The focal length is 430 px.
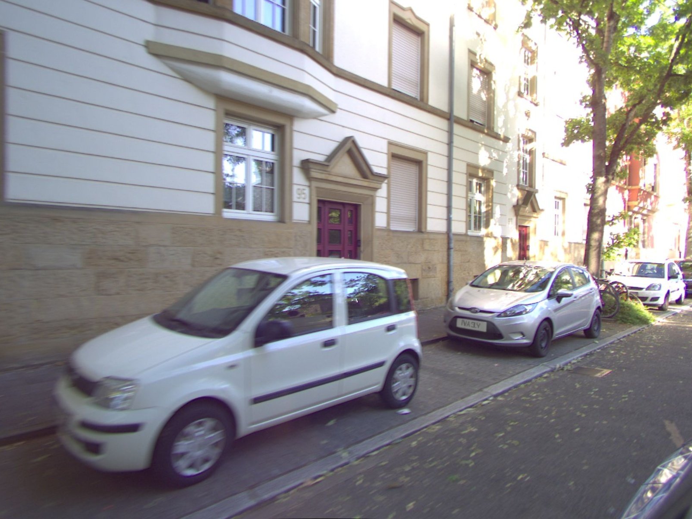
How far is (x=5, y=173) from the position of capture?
493 cm

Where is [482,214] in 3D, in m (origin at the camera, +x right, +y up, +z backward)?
(4.18, 1.34, -13.39)

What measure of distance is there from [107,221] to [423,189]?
746 centimetres

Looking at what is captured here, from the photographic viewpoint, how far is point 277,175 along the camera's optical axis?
26.2 ft

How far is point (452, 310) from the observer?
7.39m

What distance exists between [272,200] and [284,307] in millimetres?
3775

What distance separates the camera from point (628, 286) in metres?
11.4

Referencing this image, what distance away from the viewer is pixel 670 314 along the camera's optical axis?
1195 cm

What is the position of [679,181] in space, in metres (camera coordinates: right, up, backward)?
(22.77, 5.11, -30.43)

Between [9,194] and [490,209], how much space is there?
11930 mm

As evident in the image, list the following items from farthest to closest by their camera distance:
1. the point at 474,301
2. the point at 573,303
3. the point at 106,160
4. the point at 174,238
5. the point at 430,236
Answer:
1. the point at 430,236
2. the point at 573,303
3. the point at 474,301
4. the point at 174,238
5. the point at 106,160

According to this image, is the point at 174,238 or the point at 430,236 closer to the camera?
the point at 174,238

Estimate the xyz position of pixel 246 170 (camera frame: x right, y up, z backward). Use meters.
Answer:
(-1.77, 1.52, -7.54)

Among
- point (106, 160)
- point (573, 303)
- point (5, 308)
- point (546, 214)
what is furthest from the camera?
point (546, 214)

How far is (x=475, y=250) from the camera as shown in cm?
1257

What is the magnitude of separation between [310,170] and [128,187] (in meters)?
3.30

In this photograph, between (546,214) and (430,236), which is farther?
(546,214)

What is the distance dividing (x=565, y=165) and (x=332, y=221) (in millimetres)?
12557

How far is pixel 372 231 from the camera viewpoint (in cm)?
948

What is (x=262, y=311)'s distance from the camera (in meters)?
4.71

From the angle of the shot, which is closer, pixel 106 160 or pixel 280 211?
pixel 106 160

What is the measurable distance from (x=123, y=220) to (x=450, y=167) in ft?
27.4

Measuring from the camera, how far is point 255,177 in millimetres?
7727
